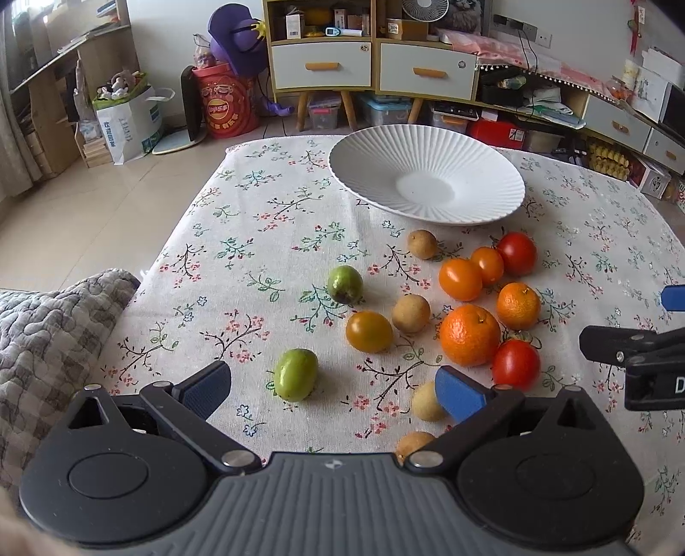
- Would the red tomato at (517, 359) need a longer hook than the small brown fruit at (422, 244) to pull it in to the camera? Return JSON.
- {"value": "no"}
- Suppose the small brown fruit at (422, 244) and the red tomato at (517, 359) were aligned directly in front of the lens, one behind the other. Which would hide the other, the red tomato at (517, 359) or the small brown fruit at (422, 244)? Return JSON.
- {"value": "the red tomato"}
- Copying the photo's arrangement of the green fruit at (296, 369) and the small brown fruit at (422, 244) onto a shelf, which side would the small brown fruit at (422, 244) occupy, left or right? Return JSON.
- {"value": "right"}
